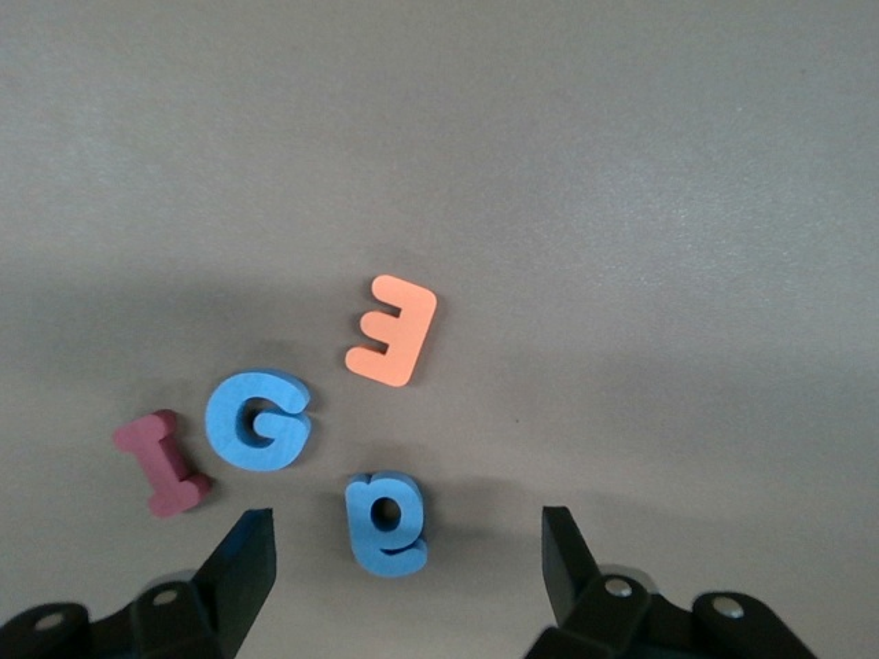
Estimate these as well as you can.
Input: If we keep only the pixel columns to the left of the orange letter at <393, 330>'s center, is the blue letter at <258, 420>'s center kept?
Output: yes
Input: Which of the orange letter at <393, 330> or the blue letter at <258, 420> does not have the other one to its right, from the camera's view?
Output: the orange letter
